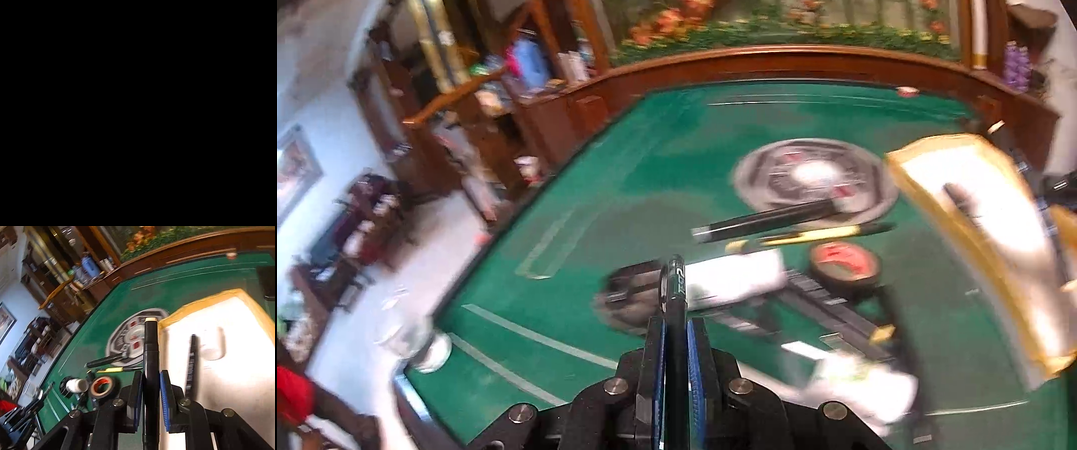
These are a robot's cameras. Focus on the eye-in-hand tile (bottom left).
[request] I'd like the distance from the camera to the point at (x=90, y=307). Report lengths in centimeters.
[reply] 214 cm
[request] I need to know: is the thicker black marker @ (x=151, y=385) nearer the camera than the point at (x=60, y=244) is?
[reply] Yes
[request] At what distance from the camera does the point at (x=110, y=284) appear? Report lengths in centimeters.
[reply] 161 cm
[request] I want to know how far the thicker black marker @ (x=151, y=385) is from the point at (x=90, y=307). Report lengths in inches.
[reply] 88 in
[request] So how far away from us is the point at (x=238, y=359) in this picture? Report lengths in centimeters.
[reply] 16 cm
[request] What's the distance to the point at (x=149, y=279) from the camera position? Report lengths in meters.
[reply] 0.59 m
